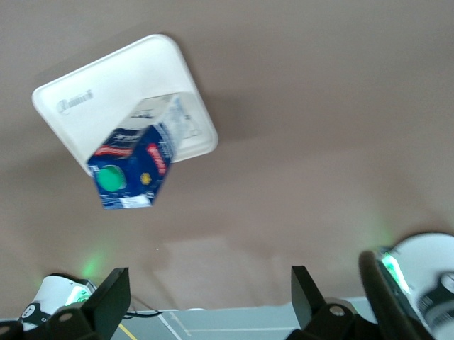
- Which vertical edge of the picture, right or left, is nearest to the tray @ <93, 85>?
- left
- Would the tray @ <93, 85> appear on the left or right if this photo were shown mirrored?
- right
- Which vertical edge of the picture, right or left, is nearest to the milk @ <131, 170>?
- left
